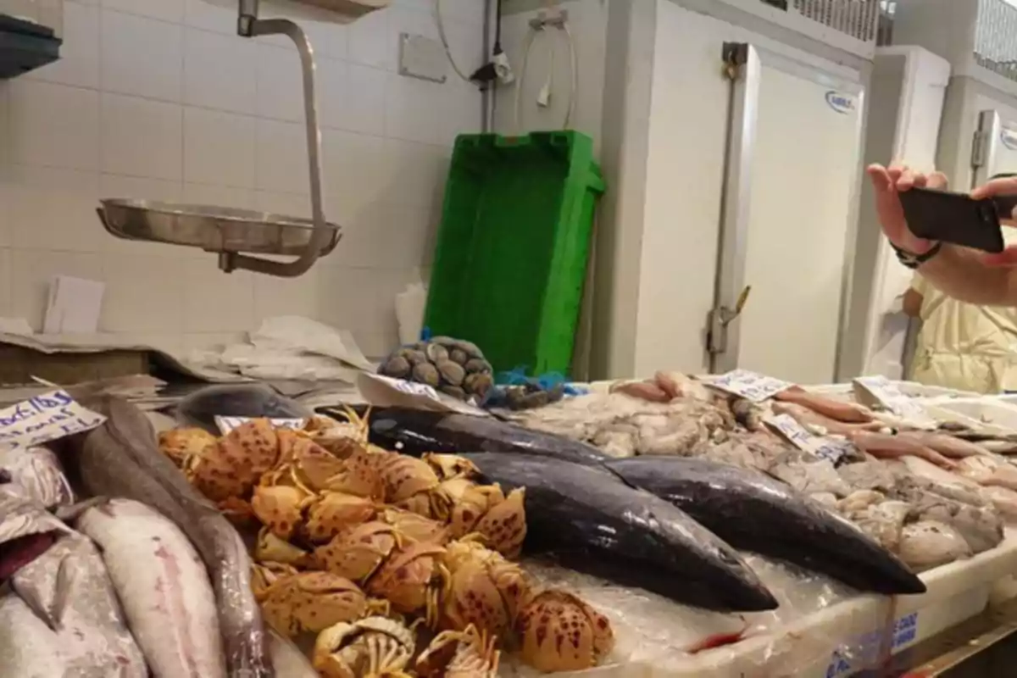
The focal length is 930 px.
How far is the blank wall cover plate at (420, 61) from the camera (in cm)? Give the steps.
Edge pixels: (423, 35), (423, 79)
Physical size: about 12.9 cm
Size in pixels = 79 - 35 = 44 px
Depth = focal length * physical size / size in pixels = 930 * 12.9 / 44 = 272.7 cm
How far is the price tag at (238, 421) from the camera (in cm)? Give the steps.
Edge pixels: (215, 424), (305, 424)
Physical size: about 9.7 cm
Size in pixels = 305 - 215 = 90 px
Depth = focal length * physical size / size in pixels = 930 * 9.7 / 90 = 100.2 cm
